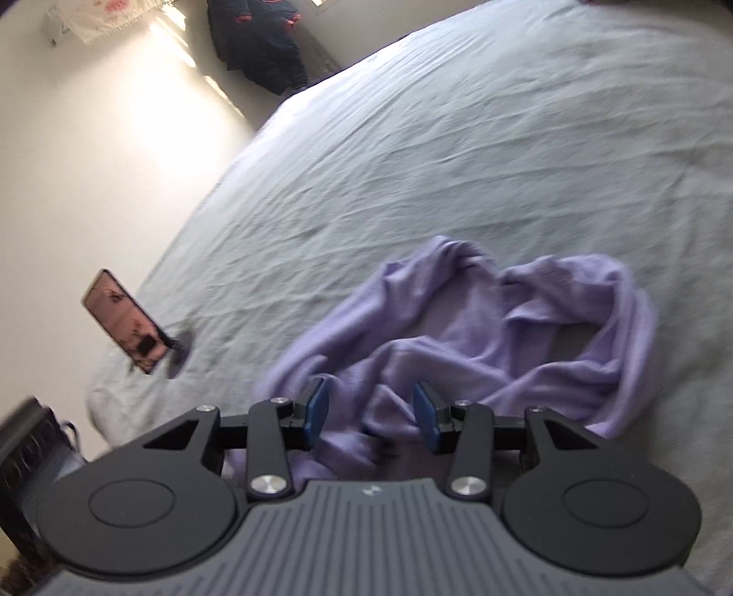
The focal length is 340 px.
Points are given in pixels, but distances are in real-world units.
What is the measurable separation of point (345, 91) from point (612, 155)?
37.50 inches

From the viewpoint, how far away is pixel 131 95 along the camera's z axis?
1.460m

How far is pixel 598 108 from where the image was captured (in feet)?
0.771

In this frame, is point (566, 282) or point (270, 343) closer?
point (566, 282)

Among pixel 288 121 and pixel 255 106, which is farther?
pixel 255 106

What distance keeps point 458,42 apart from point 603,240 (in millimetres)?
773

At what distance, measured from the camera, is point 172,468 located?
0.055 m

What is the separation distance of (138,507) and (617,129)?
0.362 m

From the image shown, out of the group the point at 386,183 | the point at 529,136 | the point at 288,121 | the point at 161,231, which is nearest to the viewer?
the point at 529,136

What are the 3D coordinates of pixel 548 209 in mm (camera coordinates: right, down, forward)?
(131, -69, 217)

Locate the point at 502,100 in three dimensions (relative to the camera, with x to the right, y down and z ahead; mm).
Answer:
(167, -254, 346)

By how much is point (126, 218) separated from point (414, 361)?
2.000 m

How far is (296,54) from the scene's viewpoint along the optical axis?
1935mm

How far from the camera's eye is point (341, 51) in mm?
2141

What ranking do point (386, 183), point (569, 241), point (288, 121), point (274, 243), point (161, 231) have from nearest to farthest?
1. point (569, 241)
2. point (386, 183)
3. point (274, 243)
4. point (288, 121)
5. point (161, 231)

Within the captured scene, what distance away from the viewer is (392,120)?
0.507 m

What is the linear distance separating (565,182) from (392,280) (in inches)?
6.26

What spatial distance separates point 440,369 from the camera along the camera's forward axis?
6.27 inches

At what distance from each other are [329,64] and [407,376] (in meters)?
2.851

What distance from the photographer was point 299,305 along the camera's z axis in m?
0.341

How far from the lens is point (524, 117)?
0.301m

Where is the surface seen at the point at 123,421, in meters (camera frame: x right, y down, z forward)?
(-0.477, 0.228, 0.509)

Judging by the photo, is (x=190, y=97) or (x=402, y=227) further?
(x=190, y=97)
